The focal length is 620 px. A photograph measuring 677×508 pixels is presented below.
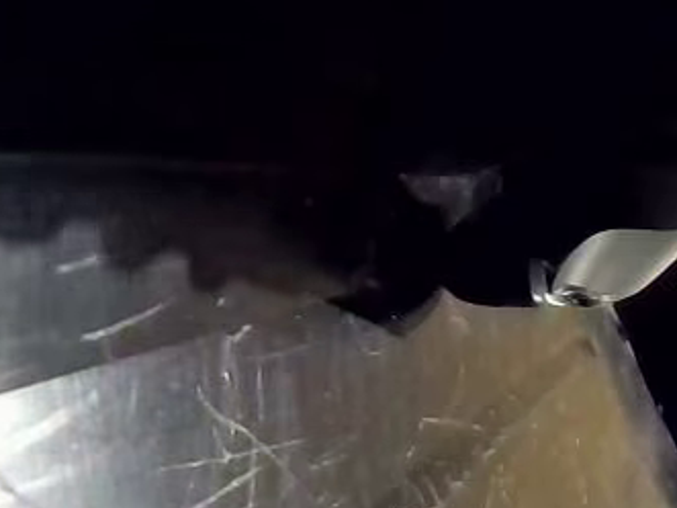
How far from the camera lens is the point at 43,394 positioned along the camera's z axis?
68 mm

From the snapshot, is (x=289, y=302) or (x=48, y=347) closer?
(x=48, y=347)

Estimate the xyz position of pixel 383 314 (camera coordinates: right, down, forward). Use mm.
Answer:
(8, 11, 111)

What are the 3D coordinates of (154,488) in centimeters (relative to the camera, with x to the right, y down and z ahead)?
(-2.3, 3.0, 7.5)

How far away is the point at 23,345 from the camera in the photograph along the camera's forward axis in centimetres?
6.8

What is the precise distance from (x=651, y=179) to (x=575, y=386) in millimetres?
97

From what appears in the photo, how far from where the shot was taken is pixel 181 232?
0.282 feet

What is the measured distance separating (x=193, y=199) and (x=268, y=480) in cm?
4.2

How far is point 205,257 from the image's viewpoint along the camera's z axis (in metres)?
0.09

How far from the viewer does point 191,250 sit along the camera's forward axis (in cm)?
8.6

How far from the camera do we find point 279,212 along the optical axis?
9.8 centimetres

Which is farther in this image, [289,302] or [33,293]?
[289,302]

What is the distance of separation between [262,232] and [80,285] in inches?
1.18

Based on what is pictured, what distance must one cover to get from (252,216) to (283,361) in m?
0.02

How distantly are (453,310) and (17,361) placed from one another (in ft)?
0.27

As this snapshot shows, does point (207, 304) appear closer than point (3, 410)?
No

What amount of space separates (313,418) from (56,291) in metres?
0.04

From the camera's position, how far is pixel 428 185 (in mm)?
113

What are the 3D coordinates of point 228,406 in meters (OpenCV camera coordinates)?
(-0.016, 0.022, 0.086)

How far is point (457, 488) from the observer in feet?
0.39

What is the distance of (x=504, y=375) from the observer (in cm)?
13.5
